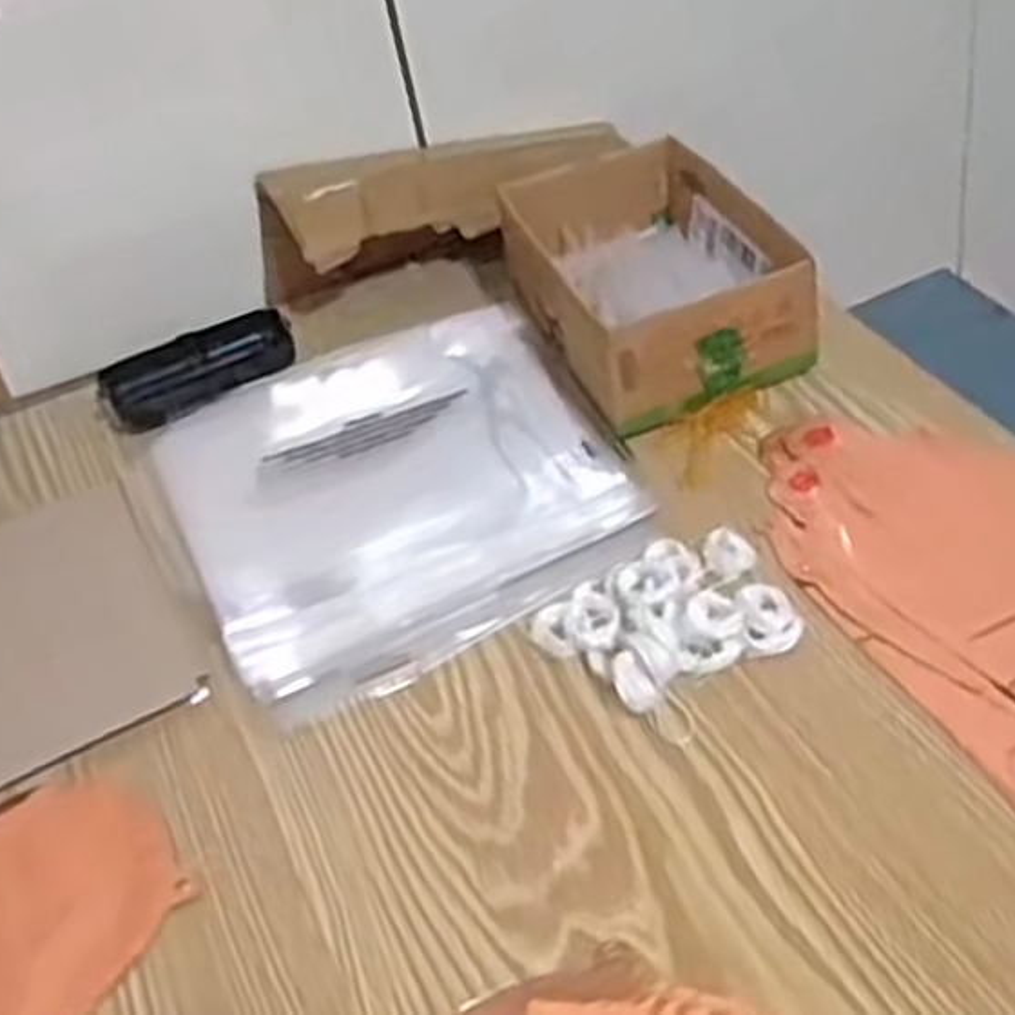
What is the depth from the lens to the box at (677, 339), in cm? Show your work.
Opposite edges: (538, 327), (792, 234)
Physical size parallel to the image plane ≈ 15.6 cm
Size in the image = √((792 − 538)² + (327 − 234)²) = 270 px
Focal length ≈ 1300 px
Distance from the camera = focal length × physical size / size in the image = 1300 × 15.6 / 270 = 75.1 cm
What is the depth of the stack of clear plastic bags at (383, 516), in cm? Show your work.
Opposite edges: (228, 654), (616, 451)
Physical size parallel to the image plane ≈ 22.7 cm
Size in the image = √((616 − 228)² + (654 − 451)²) = 438 px
Distance from the camera = focal length × physical size / size in the image = 1300 × 22.7 / 438 = 67.4 cm
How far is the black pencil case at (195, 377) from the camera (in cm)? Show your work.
Opposite edges: (108, 405), (290, 330)
Physical size parallel to the image plane ≈ 11.6 cm
Size in the image = √((290 − 108)² + (405 − 330)²) = 197 px
Distance from the camera = focal length × physical size / size in the image = 1300 × 11.6 / 197 = 76.5 cm
